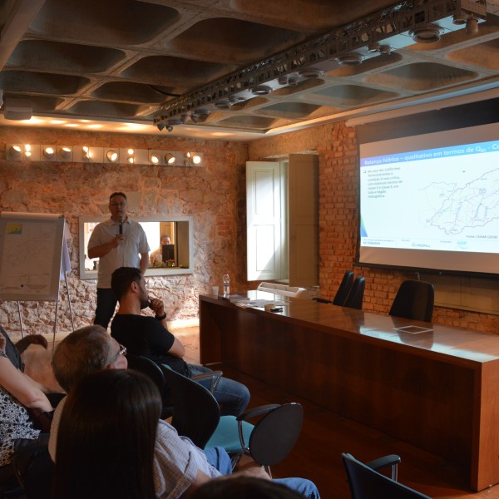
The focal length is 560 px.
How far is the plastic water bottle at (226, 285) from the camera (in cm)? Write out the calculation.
Opposite edges: (226, 273), (226, 298)
True size ≈ 25.7 cm
Apparent size = 298 - 273 = 25 px
Depth = focal length * true size / apparent size = 560 * 25.7 / 25 = 575.7 cm
